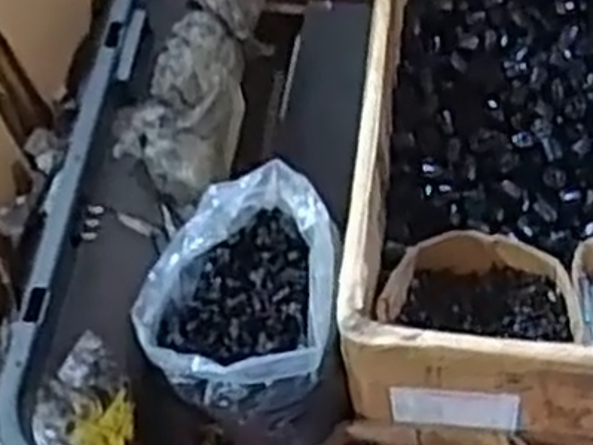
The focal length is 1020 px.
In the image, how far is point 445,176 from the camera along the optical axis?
3.076 feet

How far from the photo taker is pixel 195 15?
34.49 inches

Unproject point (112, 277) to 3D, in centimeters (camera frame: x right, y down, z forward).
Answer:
(-13.1, 4.1, 77.1)

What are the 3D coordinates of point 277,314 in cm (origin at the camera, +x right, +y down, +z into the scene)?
(-1.3, 7.0, 78.0)

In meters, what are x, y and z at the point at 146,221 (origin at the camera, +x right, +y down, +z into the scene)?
(-0.111, 0.000, 0.805)

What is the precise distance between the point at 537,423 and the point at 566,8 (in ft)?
1.486

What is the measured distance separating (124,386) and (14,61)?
0.267 metres

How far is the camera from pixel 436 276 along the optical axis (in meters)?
0.896

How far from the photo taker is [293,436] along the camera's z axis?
79.9 cm

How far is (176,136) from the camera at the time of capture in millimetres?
837

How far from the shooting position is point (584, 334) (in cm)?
83.3

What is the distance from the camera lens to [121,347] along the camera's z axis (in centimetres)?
75.9

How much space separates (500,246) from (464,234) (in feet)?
0.107

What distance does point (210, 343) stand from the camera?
0.779 metres

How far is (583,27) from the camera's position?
3.312 ft

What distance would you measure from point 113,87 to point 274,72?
1.159 ft
